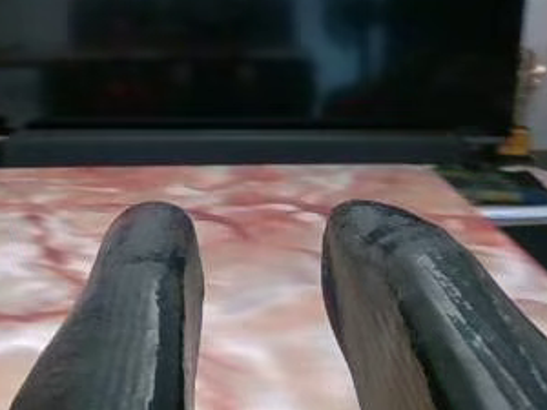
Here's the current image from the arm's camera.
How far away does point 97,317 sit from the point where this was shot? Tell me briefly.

The estimated depth of point 97,317 from the camera is 2.7in.

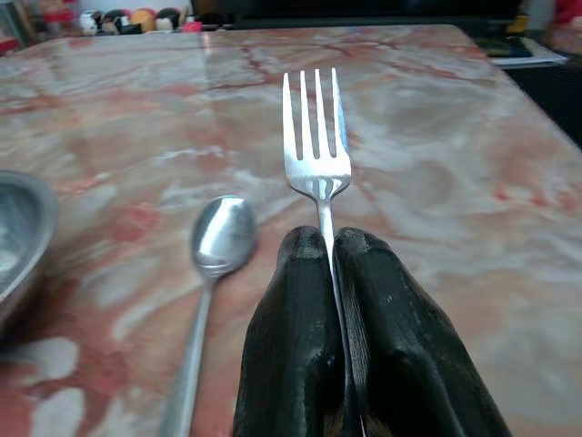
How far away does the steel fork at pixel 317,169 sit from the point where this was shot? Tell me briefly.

The estimated depth of the steel fork at pixel 317,169 from the camera is 5.1in.

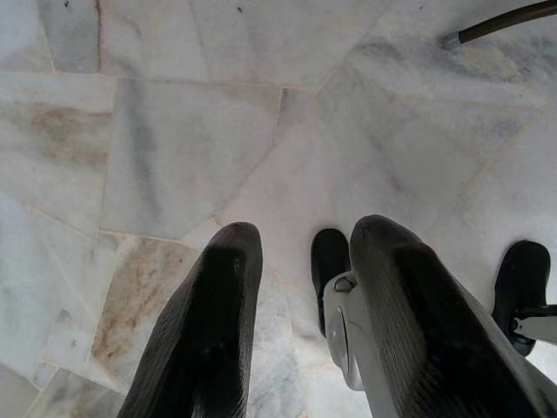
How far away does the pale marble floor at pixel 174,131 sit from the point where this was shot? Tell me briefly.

The estimated depth of the pale marble floor at pixel 174,131 from the camera is 27.8in.

